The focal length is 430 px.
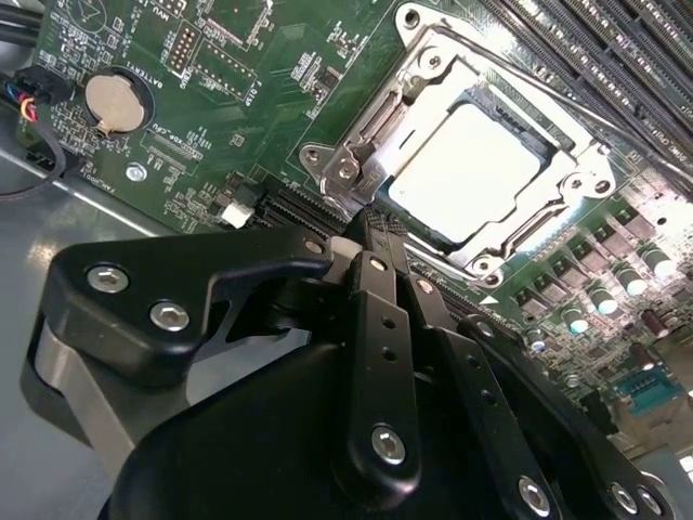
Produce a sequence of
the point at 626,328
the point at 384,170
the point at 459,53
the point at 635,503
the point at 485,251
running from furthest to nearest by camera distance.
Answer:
the point at 626,328 → the point at 485,251 → the point at 384,170 → the point at 459,53 → the point at 635,503

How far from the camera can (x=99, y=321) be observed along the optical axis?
0.212 ft

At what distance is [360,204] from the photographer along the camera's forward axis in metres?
0.165

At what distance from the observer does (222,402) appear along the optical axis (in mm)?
65

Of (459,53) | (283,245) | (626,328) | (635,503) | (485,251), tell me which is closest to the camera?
(635,503)

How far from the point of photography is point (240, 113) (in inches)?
5.98

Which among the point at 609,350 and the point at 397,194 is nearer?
the point at 397,194

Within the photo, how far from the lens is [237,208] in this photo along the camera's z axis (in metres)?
0.154

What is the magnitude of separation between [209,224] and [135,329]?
0.119 meters

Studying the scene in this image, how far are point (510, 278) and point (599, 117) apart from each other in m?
0.072

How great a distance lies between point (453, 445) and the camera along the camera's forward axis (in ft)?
0.250

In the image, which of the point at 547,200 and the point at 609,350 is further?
the point at 609,350

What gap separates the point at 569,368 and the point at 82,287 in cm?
22.4

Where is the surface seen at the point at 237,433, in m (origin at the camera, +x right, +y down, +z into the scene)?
(-0.015, 0.025, 0.061)

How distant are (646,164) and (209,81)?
15.9 cm

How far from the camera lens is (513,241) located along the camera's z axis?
0.171 m

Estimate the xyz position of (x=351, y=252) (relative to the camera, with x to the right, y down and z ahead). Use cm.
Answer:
(0.2, -0.2, 13.0)

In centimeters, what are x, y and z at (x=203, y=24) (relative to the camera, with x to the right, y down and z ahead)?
(-4.5, -7.5, 13.6)

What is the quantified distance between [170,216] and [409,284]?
109mm

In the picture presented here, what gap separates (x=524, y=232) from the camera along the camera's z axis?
16.8cm

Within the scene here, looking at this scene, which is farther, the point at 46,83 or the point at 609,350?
the point at 609,350

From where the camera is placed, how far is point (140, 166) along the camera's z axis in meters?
0.165

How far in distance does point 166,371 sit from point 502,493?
0.055m
